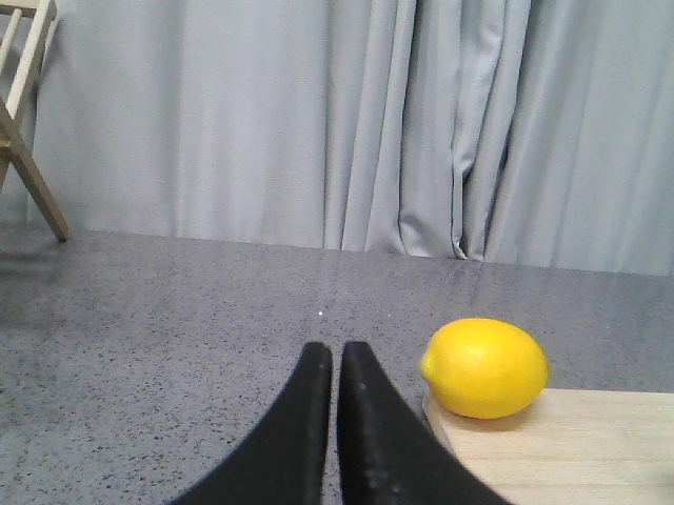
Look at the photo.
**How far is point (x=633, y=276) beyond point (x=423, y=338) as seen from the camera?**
0.269 metres

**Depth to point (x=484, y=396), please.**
0.326 metres

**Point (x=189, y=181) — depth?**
0.683 metres

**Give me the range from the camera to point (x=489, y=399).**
0.327 metres

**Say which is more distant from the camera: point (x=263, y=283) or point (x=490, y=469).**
Point (x=263, y=283)

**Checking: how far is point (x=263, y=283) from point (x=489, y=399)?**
0.308 metres

